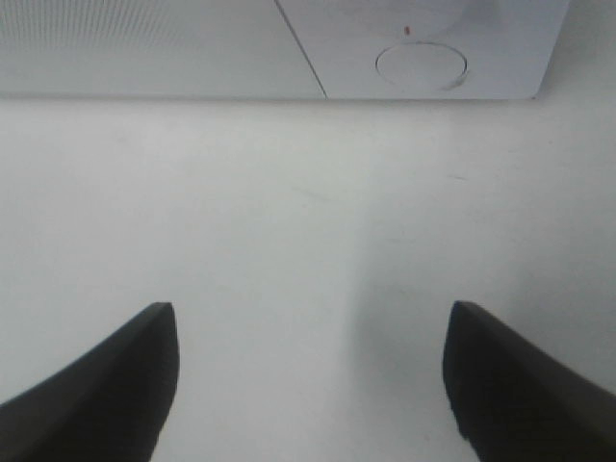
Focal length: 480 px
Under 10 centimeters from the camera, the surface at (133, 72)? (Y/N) N
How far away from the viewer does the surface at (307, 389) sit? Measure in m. About 0.216 meters
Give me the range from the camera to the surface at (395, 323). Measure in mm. About 212 millimeters
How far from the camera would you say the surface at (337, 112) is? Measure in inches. About 9.9 inches
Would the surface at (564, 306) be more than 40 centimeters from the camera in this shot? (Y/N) N
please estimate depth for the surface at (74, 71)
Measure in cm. About 21.8 centimeters
